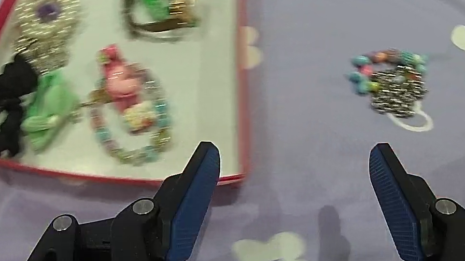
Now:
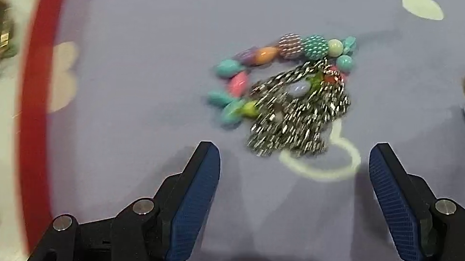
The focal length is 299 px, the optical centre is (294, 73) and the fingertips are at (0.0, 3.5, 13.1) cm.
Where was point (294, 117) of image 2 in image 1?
[396, 94]
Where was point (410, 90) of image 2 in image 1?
[456, 92]
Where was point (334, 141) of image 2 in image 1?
[417, 111]
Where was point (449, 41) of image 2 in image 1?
out of view
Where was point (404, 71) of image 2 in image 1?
[452, 80]
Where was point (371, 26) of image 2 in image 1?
[435, 50]
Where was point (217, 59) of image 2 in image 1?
[353, 54]
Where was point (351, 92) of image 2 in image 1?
[425, 86]
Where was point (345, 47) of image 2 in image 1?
[422, 60]
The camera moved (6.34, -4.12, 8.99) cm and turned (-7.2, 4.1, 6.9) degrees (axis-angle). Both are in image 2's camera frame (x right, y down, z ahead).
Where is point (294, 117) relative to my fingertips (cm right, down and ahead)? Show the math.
Match in image 1: (396, 94)
Lens distortion: too large to triangulate
Estimated depth: about 13.8 cm
Right of the camera = (x - centre x) * depth / focal length = (294 - 294) * 13.8 / 299 = 0.0 cm
Down from the camera = (y - centre y) * depth / focal length = (117 - 73) * 13.8 / 299 = 2.0 cm
Offset = (right, down, depth) - fingertips = (0.0, 2.0, 13.8) - (0.0, 3.5, 13.1) = (0.0, -1.5, 0.7) cm
Would closing now pinch that exact spot? maybe
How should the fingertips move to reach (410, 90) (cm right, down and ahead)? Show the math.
Match in image 1: (456, 92)
Lens distortion: large, but it mostly cancels out here
Without the rotation = (456, 92) rotated by (7.2, -4.1, -6.9) degrees = (429, 37)
Parallax in y = 37 - 90 = -53 px
Pixels from centre = 37 - 73 = -36 px
Depth = (focal length * move down - pixels from centre * move ahead) / parallax = (299 * (-4.12) - (-36) * 8.99) / (-53) = (-1231.88 - (-323.64)) / (-53) = -908.24 / (-53) = 17.1 cm
Right of the camera: about 7.0 cm
Down from the camera: about 1.1 cm
Offset = (right, down, depth) - fingertips = (7.0, 1.1, 17.1) - (0.0, 3.5, 13.1) = (7.0, -2.4, 4.0) cm
Would closing now pinch that exact spot? no
